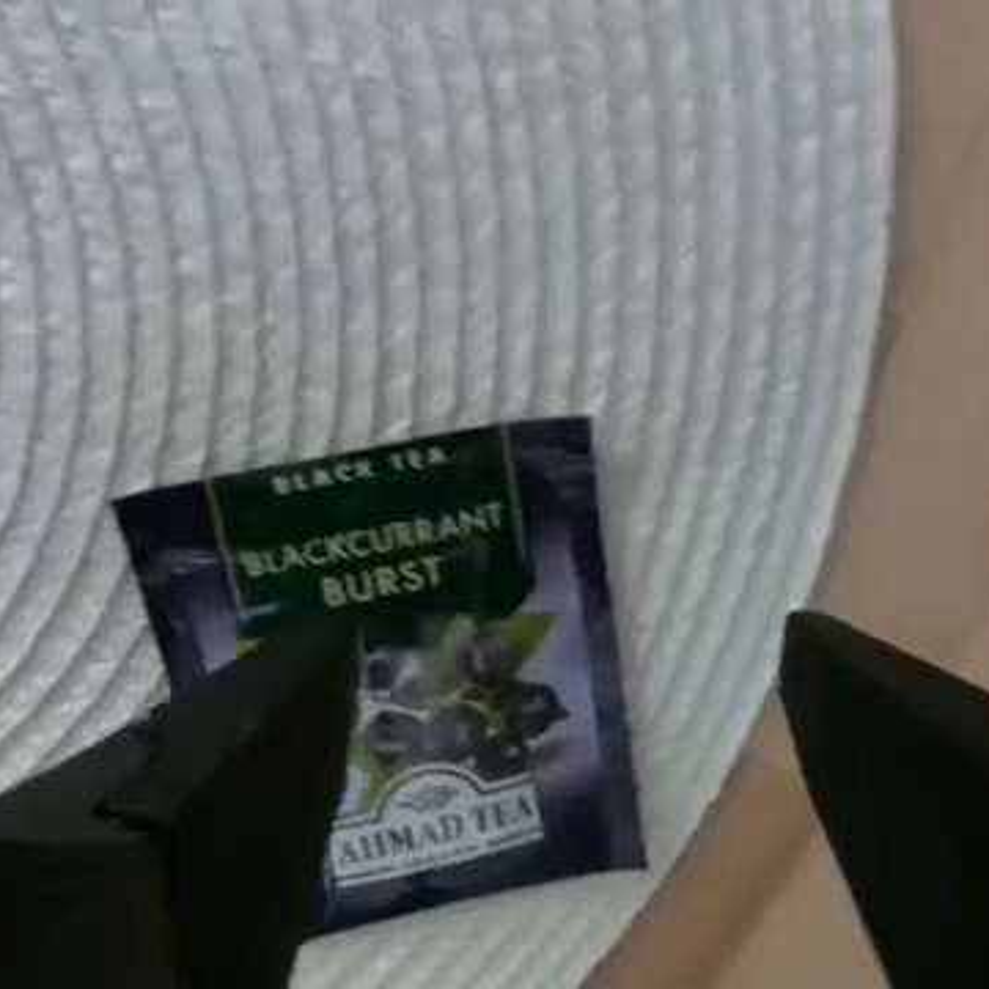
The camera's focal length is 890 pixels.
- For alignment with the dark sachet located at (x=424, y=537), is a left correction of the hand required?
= yes
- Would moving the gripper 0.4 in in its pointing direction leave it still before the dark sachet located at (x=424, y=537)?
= yes
